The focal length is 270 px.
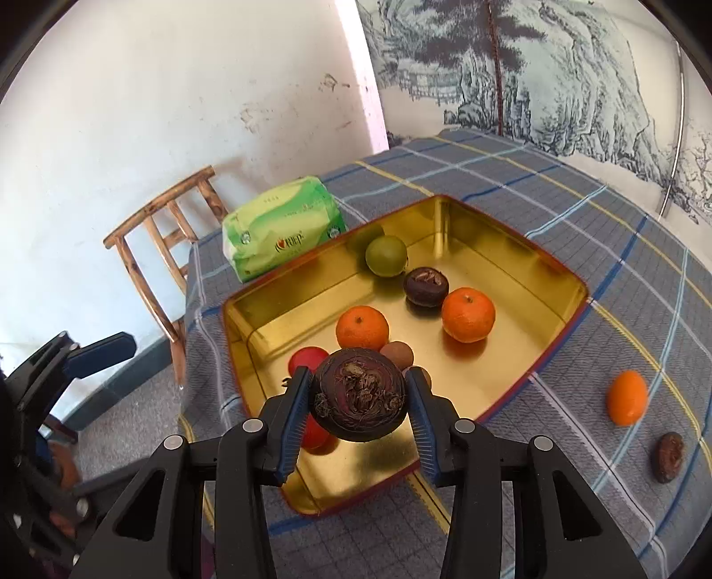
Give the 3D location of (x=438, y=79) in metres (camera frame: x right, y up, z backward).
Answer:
(0.247, 0.666, -0.594)

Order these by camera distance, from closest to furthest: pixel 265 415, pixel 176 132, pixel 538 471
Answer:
pixel 538 471 < pixel 265 415 < pixel 176 132

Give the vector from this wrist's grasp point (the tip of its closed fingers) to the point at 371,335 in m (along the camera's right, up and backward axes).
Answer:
(0.009, 0.014, -0.058)

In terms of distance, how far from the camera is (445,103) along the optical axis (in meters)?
0.647

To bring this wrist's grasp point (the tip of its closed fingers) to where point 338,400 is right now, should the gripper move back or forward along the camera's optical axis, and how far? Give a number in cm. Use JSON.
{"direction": "back", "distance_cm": 2.7}

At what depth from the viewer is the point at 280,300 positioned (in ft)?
0.780

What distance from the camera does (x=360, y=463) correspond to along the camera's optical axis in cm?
15.5

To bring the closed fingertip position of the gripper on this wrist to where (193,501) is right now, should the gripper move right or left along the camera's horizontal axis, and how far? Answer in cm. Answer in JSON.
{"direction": "left", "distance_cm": 4.8}

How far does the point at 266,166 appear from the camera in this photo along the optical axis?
86.3 cm

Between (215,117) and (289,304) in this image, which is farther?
(215,117)

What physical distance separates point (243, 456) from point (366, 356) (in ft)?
0.214

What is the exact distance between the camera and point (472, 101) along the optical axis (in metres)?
0.574

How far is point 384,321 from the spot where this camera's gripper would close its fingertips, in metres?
0.072

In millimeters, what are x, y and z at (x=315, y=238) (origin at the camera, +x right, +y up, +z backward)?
(-44, 69, -289)

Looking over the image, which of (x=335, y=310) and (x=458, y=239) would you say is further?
(x=458, y=239)

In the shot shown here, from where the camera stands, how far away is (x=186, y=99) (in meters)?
0.561

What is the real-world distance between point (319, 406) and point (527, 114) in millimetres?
781

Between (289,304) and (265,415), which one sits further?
(289,304)

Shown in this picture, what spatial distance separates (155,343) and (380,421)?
1.285m

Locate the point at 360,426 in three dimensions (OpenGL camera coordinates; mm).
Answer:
(1, -48, -100)

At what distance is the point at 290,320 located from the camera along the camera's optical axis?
0.803 ft

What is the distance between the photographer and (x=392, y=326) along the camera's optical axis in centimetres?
22.3

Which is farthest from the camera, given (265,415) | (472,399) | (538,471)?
(472,399)

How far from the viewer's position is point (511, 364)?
17.7cm

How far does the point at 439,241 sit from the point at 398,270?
7.2 cm

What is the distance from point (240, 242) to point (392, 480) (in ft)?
0.888

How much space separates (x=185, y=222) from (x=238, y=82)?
500mm
